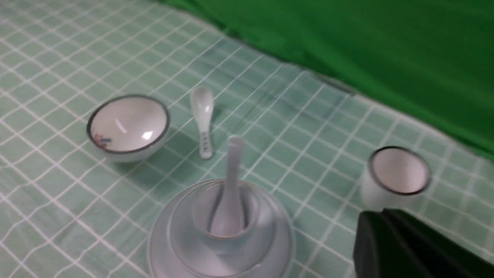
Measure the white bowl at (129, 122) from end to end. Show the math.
Actual size ≈ 11.1 cm
Edges: (86, 128), (168, 128)
Apparent size = 168 - 86 = 82 px
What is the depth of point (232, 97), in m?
0.61
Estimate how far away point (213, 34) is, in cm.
71.4
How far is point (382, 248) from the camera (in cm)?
8.9
